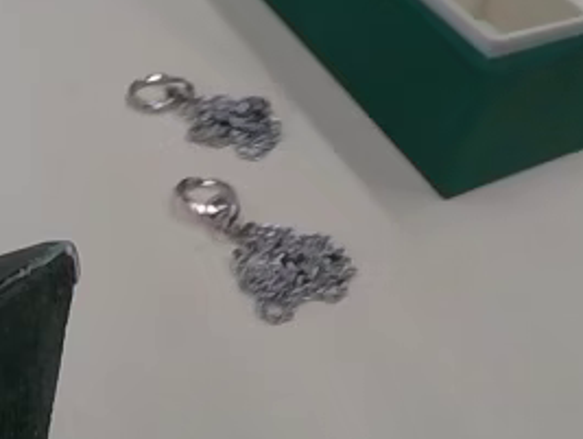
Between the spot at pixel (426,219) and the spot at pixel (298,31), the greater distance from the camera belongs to the spot at pixel (298,31).
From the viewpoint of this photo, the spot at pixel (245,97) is 30.6 cm away.
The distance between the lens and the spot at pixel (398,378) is 24.1 cm.
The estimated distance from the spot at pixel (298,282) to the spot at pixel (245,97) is 8.2 cm.
